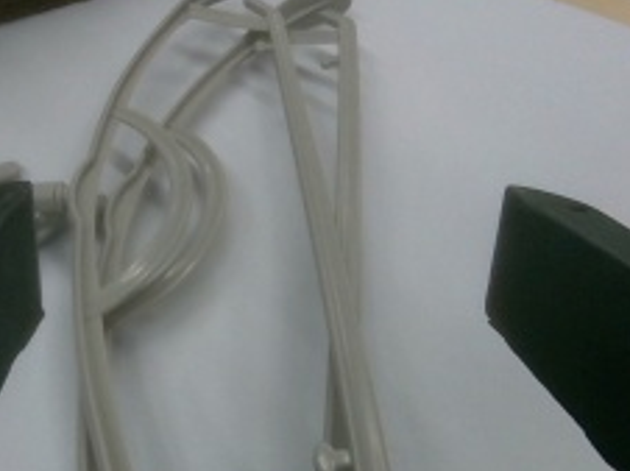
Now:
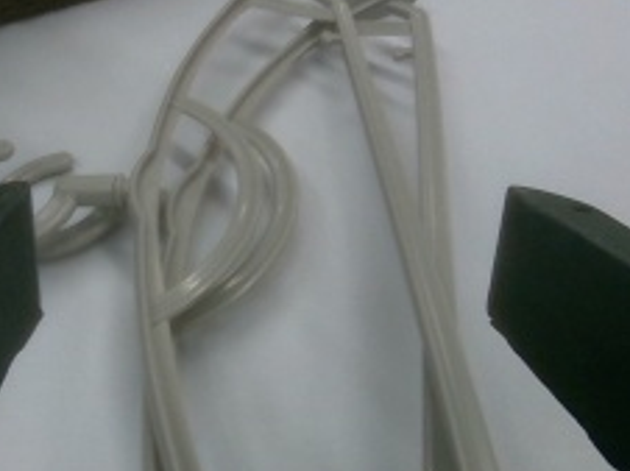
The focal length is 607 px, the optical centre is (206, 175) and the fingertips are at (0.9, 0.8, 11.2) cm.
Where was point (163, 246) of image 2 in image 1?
[100, 248]
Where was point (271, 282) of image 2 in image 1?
[201, 278]
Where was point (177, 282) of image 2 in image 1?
[111, 281]
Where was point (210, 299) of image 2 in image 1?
[141, 295]
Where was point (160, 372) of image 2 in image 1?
[92, 365]
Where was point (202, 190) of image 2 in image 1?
[140, 194]
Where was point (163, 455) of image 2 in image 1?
[94, 443]
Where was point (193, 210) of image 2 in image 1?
[131, 213]
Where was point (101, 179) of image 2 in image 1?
[44, 187]
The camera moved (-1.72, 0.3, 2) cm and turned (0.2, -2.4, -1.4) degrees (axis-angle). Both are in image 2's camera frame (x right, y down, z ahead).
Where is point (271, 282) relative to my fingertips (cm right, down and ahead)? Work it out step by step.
Match in image 1: (201, 278)
Lens distortion: small
Corrected for the turn = (201, 278) rotated by (-0.2, 2.4, 1.4) degrees = (224, 280)
Shift in x = 224 − 271 = -47 px
Pixels from centre = 224 − 206 = 18 px
Depth = (focal length × move right − pixels from centre × move ahead) / shift = (607 × (-1.72) − 18 × 2) / (-47) = (-1044.04 − 36) / (-47) = -1080.04 / (-47) = 23.0 cm
Right of the camera = (x − centre x) × depth / focal length = (271 − 206) × 23.0 / 607 = 2.5 cm
Down from the camera = (y − centre y) × depth / focal length = (282 − 175) × 23.0 / 607 = 4.1 cm
From the fingertips = (right, down, depth) − fingertips = (2.5, 4.1, 23.0) − (0.9, 0.8, 11.2) = (1.6, 3.3, 11.8) cm
Would the fingertips close on that exact spot? no
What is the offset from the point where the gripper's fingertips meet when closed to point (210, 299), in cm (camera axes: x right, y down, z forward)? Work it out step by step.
Match in image 1: (141, 295)
Lens distortion: small
Corrected for the turn = (141, 295) rotated by (-0.2, 2.4, 1.4) degrees = (164, 295)
Shift in x = 164 − 210 = -46 px
Pixels from centre = 164 − 206 = -42 px
Depth = (focal length × move right − pixels from centre × move ahead) / shift = (607 × (-1.72) − (-42) × 2) / (-46) = (-1044.04 − (-84)) / (-46) = -960.04 / (-46) = 20.9 cm
Right of the camera = (x − centre x) × depth / focal length = (210 − 206) × 20.9 / 607 = 0.1 cm
Down from the camera = (y − centre y) × depth / focal length = (299 − 175) × 20.9 / 607 = 4.3 cm
From the fingertips = (right, down, depth) − fingertips = (0.1, 4.3, 20.9) − (0.9, 0.8, 11.2) = (-0.8, 3.5, 9.7) cm
Would the fingertips close on that exact spot? no
